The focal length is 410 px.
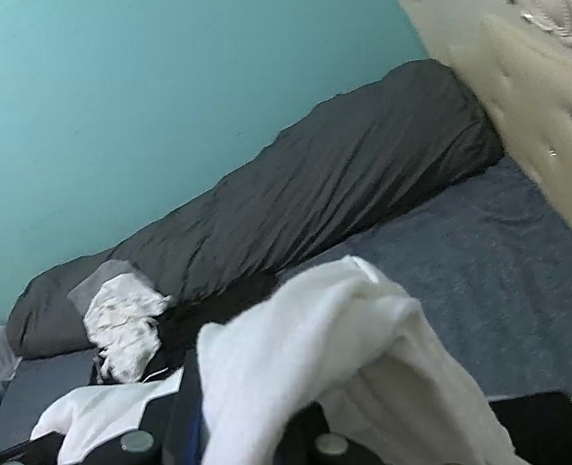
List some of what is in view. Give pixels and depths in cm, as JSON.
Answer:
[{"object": "white garment", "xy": [314, 356], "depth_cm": 9.1}, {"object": "white patterned cloth", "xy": [127, 323], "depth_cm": 96.1}]

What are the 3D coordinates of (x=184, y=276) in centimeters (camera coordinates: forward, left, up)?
(100.6, 25.4, -11.0)

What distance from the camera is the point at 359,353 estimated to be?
98 millimetres

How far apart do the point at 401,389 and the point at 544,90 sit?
49.5 cm

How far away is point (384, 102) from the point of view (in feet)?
2.46

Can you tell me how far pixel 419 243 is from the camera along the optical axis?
711 millimetres

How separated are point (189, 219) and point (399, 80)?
0.64m

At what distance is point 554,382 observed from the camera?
14.98 inches

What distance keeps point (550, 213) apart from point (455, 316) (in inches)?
8.96

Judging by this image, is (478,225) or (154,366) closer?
(478,225)

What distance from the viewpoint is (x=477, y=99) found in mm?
714

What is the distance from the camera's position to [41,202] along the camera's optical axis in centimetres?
121.8

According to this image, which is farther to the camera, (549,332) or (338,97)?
(338,97)

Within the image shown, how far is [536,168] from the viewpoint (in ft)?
1.95

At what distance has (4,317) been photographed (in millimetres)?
1602

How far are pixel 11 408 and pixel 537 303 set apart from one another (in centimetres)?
160.3

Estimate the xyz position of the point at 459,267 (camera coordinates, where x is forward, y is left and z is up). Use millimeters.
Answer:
(613, -279, -52)
